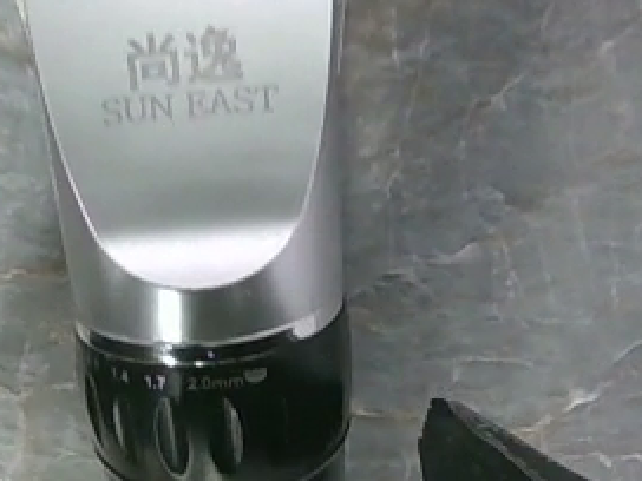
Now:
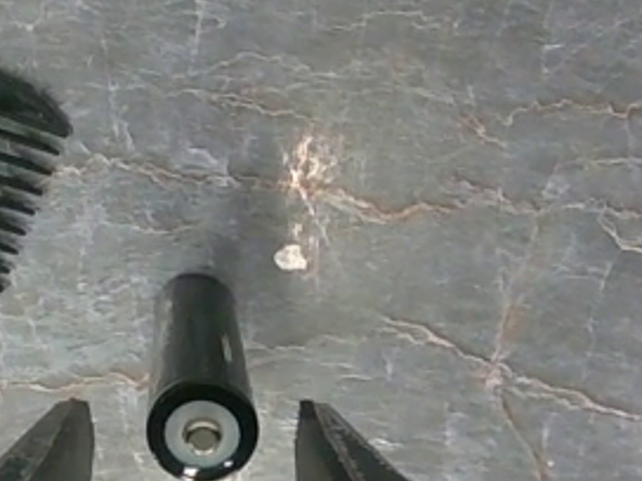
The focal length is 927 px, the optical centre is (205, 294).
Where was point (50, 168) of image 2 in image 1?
out of view
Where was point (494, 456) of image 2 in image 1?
out of view
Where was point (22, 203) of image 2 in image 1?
out of view
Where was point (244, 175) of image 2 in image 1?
out of view
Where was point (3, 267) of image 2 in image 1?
out of view
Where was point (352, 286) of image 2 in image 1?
out of view
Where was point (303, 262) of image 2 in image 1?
out of view
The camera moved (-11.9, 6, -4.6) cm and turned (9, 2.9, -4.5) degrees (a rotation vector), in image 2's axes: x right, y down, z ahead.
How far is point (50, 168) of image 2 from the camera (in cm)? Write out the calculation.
Match in image 1: out of view, so can't triangulate
Estimated depth ≈ 20.1 cm
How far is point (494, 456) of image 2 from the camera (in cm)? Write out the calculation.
Match in image 1: out of view, so can't triangulate
Estimated depth ≈ 22.3 cm
